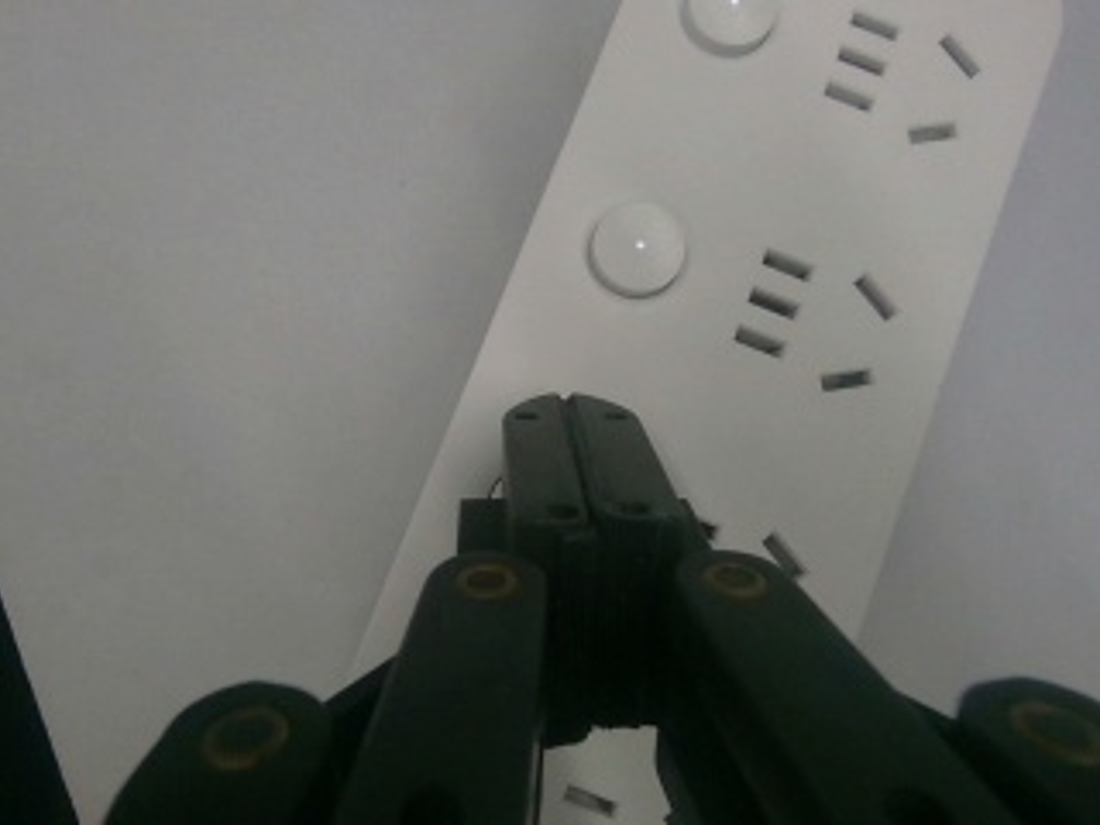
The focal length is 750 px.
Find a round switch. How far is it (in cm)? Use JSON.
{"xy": [634, 249], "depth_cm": 11.2}
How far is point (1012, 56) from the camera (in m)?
0.12
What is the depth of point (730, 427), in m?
0.11
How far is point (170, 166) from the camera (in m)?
0.15
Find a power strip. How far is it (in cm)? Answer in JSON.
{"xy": [740, 283], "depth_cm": 11.3}
